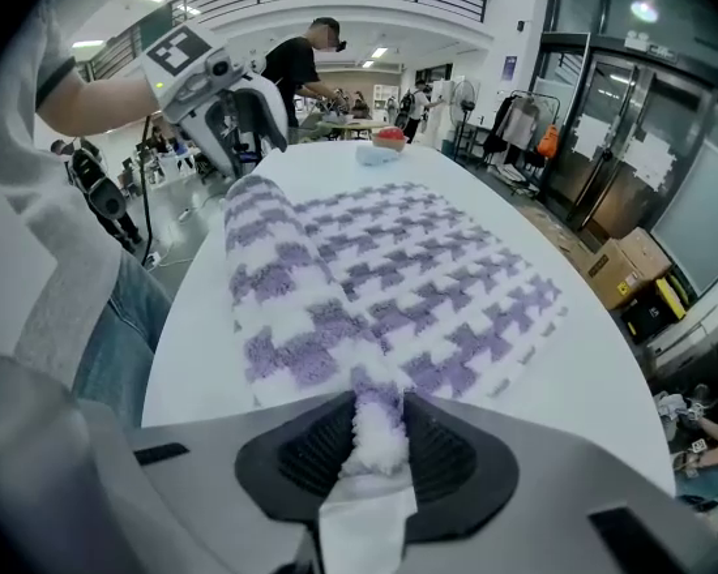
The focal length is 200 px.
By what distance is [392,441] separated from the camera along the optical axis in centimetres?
9.0

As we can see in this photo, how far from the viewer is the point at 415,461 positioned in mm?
80

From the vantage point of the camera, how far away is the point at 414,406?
0.09m

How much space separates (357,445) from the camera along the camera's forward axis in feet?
0.30

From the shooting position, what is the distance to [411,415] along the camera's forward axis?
91 millimetres

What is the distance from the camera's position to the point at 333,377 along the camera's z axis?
11.0cm

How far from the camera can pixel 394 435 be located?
0.09 m

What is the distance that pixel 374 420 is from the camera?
9.5 centimetres

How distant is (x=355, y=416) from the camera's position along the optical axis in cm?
9.7
